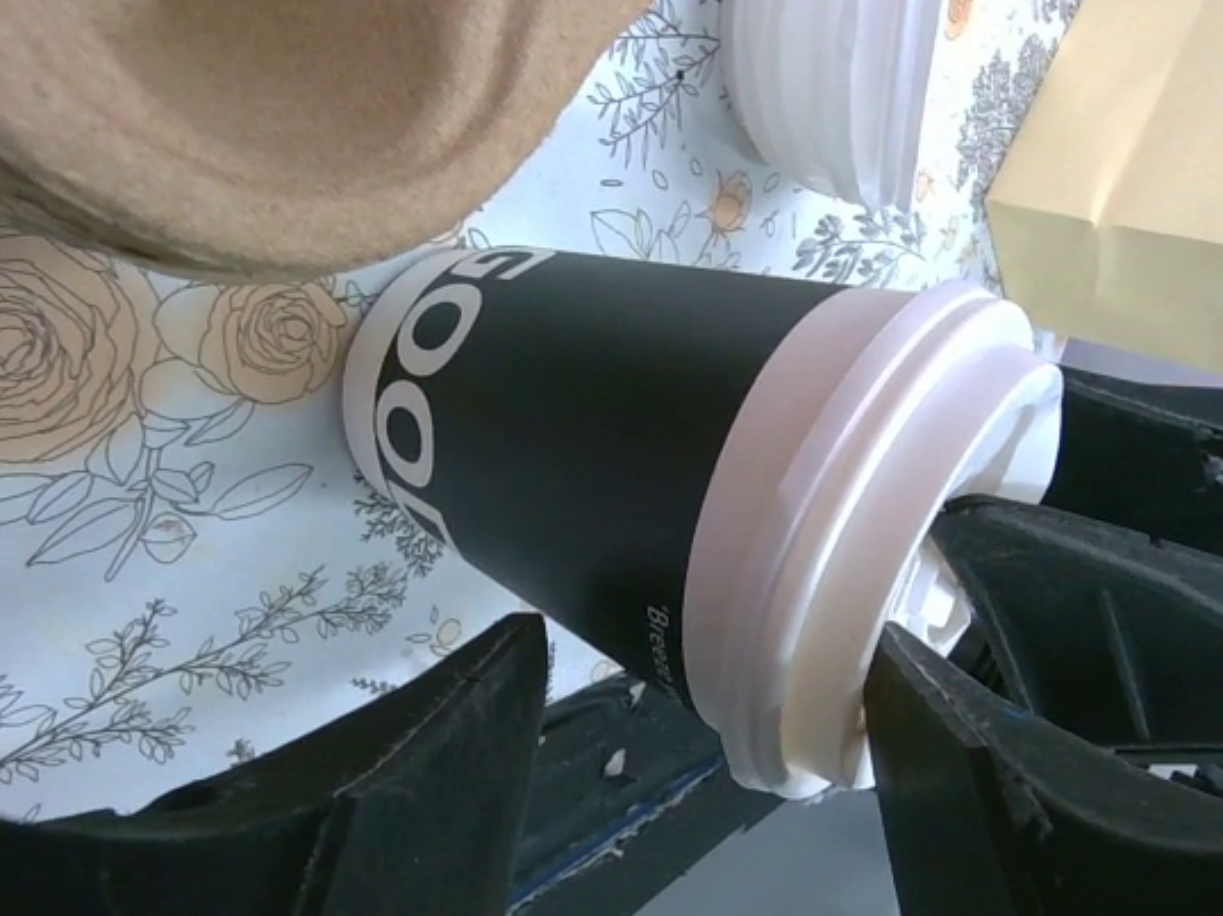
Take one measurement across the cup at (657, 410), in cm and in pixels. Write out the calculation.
True size: about 12.5 cm
Edges: (417, 264), (963, 596)
Size in the image = sqrt((963 - 417)^2 + (596 - 264)^2) = 639 px
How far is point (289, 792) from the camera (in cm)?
7.5
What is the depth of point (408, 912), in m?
0.09
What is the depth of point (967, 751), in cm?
9.0
